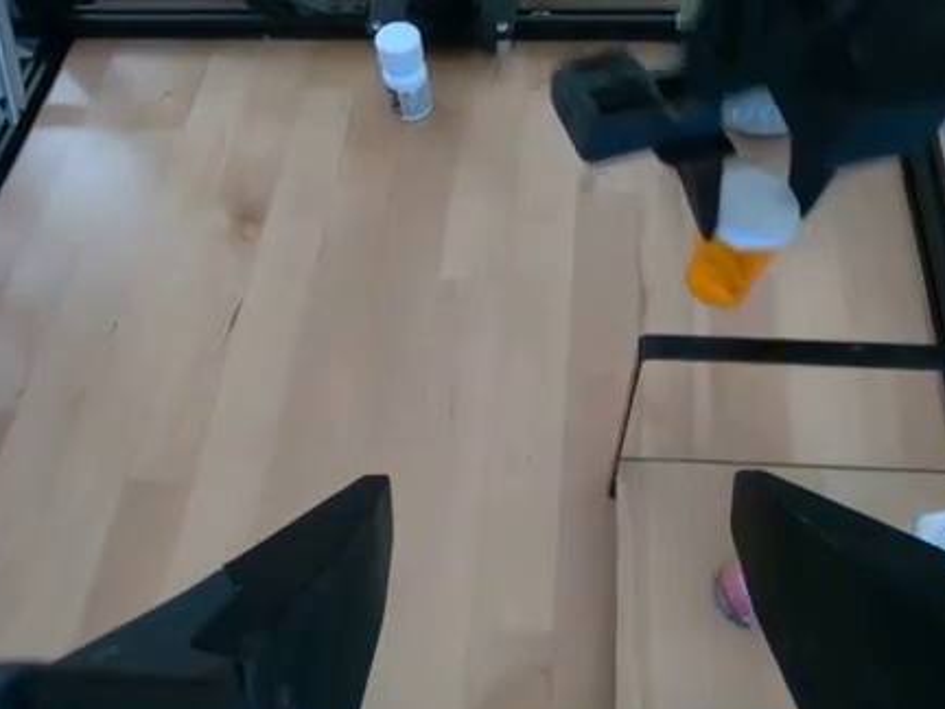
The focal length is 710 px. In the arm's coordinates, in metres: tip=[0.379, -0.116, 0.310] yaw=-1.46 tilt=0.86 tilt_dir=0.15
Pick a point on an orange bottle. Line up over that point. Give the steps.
Orange bottle: pixel (760, 211)
Spot straight below the gripper: (552, 706)
Error right in the image: about 0.106 m
Error up in the image: about 0.206 m
Image right, in the arm's axes = (cos(yaw), sin(yaw)) = (cos(-1.46), sin(-1.46)) = (0.111, -0.994)
Image up, in the arm's axes = (-sin(yaw), cos(yaw)) = (0.994, 0.111)
Move = error right * image right + error up * image up = 0.106 * (0.111, -0.994) + 0.206 * (0.994, 0.111) = (0.217, -0.082) m
Goal = tip + move = (0.379, -0.116) + (0.217, -0.082) = (0.596, -0.198) m
Length of the move = sqrt(0.217^2 + (-0.082)^2) = 0.232 m
Lined up to begin with (within 0.02 m)? 0.232 >= 0.02, so no
